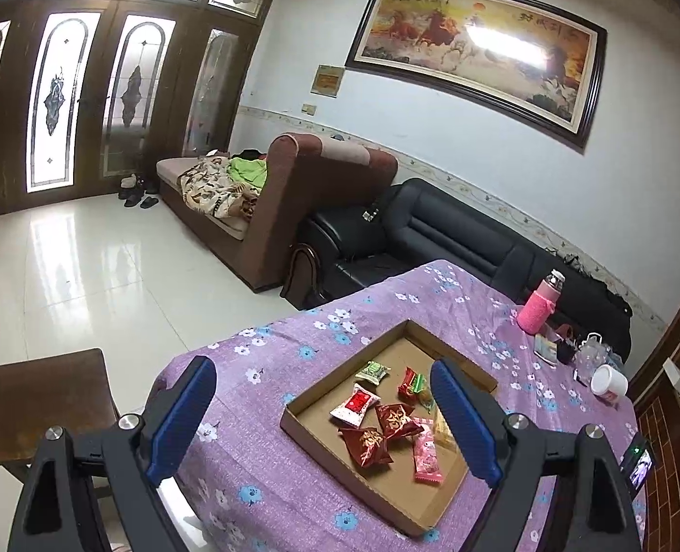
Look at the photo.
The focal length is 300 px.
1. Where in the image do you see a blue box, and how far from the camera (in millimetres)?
No blue box in view, so I can't say.
2. Find the box and give the pixel.
(404, 514)
